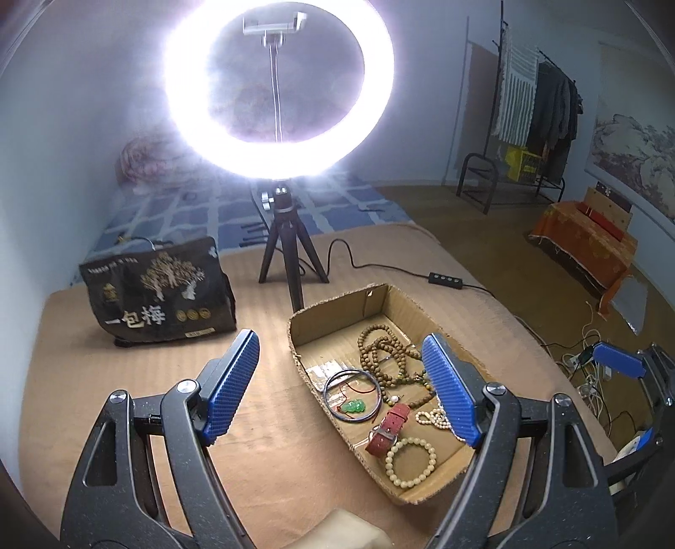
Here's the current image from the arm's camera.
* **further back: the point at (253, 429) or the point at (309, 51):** the point at (253, 429)
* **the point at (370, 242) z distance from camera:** 23.3 in
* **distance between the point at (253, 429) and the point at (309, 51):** 17.2 in
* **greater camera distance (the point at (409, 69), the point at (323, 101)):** the point at (409, 69)
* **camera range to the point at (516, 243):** 53.0 in
